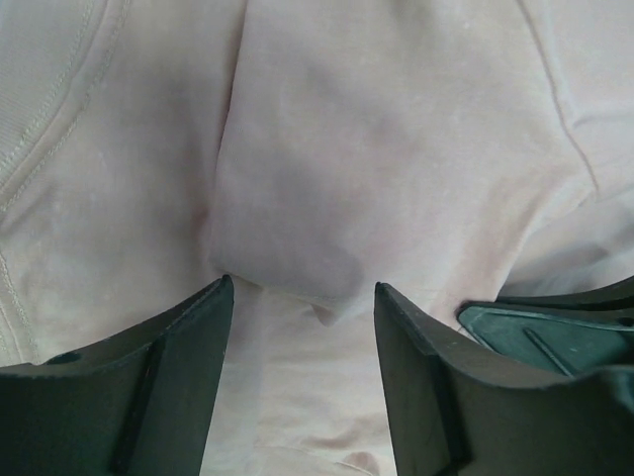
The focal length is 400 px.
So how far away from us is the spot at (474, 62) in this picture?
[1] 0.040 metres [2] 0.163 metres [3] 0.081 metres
2
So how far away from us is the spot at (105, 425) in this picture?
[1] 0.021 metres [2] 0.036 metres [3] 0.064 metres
3
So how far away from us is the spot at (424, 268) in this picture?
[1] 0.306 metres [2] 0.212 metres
2
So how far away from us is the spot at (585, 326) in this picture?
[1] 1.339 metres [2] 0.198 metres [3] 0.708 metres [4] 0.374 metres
2
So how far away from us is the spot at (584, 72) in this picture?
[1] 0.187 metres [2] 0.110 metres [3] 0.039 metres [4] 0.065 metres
1
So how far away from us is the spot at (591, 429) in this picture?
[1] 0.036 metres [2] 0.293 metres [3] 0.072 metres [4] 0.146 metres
1
